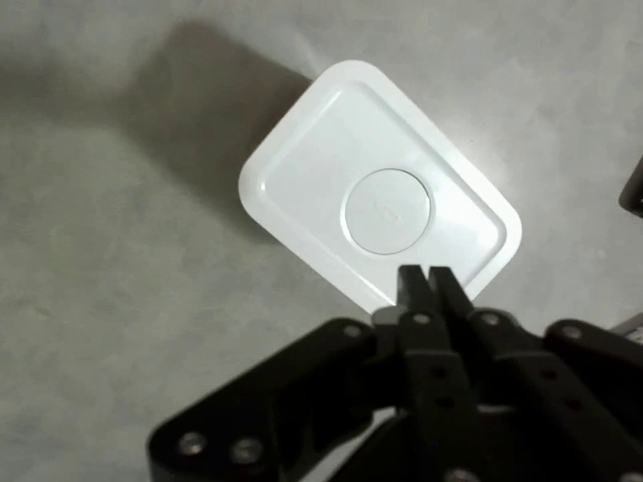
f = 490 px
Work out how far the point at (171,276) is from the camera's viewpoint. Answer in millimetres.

444

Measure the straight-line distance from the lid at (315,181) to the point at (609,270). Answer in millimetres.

395

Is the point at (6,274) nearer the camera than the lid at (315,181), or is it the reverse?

lid at (315,181)

